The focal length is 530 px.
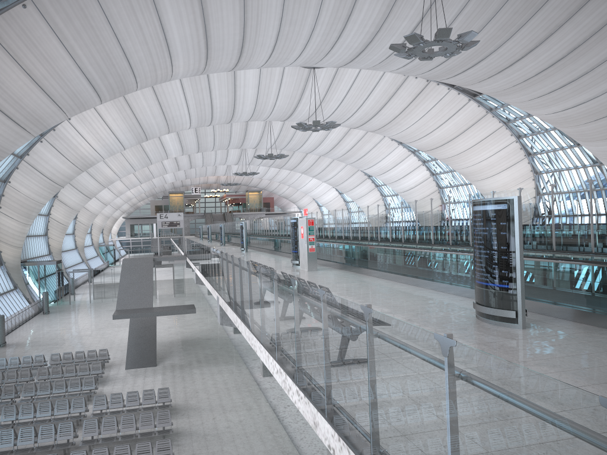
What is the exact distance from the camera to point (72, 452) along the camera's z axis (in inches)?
540

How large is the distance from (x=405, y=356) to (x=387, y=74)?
4431cm

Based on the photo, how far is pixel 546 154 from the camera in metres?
49.0

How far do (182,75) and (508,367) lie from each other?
105ft

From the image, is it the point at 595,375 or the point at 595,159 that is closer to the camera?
the point at 595,375

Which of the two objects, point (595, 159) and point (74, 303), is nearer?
point (595, 159)

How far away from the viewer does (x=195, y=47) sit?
90.8 feet

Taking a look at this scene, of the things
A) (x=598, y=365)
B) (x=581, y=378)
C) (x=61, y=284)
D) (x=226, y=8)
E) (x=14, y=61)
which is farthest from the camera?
(x=61, y=284)

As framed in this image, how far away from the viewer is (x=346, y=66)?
35380 millimetres

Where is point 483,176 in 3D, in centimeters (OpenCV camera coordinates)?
(1871, -533, 5467)

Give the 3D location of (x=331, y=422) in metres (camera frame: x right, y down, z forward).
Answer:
(0.22, 1.54, 4.15)

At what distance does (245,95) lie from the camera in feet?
146

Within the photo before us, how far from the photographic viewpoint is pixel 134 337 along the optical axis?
27592 millimetres

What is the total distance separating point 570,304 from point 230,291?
5.92 m

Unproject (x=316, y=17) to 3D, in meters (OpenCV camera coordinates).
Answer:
(0.67, -11.05, 27.65)

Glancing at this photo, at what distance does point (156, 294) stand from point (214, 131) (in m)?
21.2

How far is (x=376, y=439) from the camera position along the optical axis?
3.24 meters

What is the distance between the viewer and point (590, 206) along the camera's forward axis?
31.0 feet

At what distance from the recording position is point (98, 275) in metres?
49.1

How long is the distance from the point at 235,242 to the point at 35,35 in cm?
2513

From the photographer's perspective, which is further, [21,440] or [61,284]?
[61,284]

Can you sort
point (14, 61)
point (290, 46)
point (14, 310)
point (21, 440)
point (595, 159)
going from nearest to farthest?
point (21, 440) < point (14, 61) < point (290, 46) < point (14, 310) < point (595, 159)

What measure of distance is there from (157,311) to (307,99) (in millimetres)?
28439
